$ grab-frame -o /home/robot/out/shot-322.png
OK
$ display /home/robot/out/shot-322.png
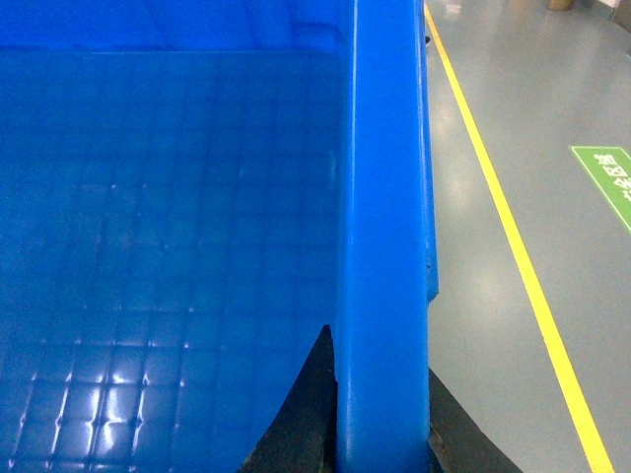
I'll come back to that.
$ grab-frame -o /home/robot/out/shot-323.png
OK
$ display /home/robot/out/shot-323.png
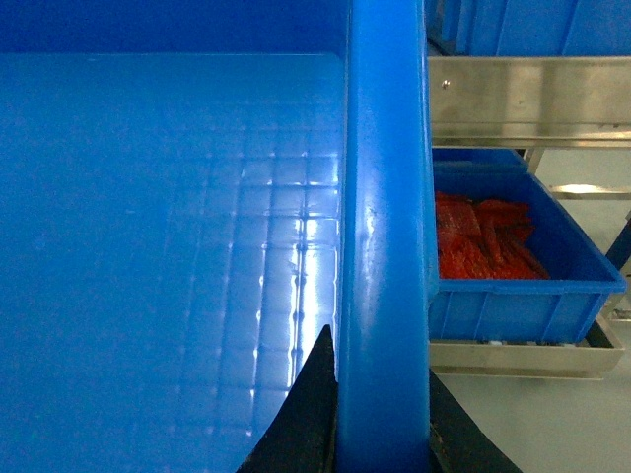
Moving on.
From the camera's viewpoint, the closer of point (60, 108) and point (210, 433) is point (210, 433).
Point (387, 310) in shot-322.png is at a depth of 0.070 meters.
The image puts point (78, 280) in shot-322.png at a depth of 0.241 meters.
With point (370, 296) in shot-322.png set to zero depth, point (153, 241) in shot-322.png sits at 0.176 meters.
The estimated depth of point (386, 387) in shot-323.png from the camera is 0.068 meters.
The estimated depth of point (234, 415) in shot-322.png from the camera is 0.224 meters.
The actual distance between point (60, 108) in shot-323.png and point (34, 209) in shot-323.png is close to 0.081 meters.
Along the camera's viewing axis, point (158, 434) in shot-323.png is 0.213 meters out.
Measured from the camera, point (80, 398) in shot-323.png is 0.223 meters away.
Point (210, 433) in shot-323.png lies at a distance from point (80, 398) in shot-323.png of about 0.079 meters.
